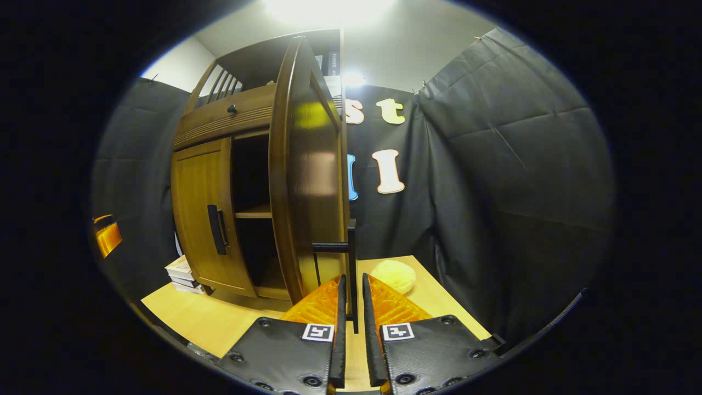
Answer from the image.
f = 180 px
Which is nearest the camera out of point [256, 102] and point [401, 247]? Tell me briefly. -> Point [256, 102].
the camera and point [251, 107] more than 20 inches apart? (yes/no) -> No.
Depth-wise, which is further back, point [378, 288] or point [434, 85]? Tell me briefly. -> Point [434, 85] lies farther out.
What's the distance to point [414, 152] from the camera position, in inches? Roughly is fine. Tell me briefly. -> Maybe 45 inches.
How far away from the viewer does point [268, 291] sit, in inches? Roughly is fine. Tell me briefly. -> I'd estimate 17 inches.
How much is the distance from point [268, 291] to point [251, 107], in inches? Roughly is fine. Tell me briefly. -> roughly 24 inches
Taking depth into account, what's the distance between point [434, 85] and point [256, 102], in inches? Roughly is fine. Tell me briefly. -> Somewhere around 45 inches.
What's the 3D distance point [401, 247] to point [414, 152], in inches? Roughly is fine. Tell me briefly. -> Close to 30 inches.
